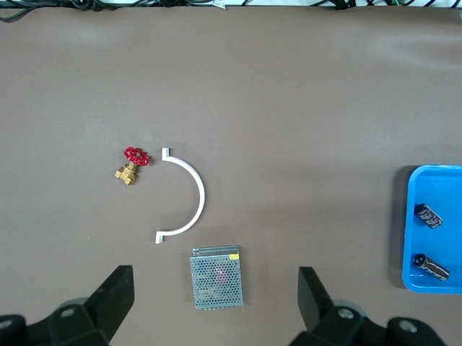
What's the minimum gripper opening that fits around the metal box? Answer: 100 mm.
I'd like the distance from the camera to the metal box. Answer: 569 mm.
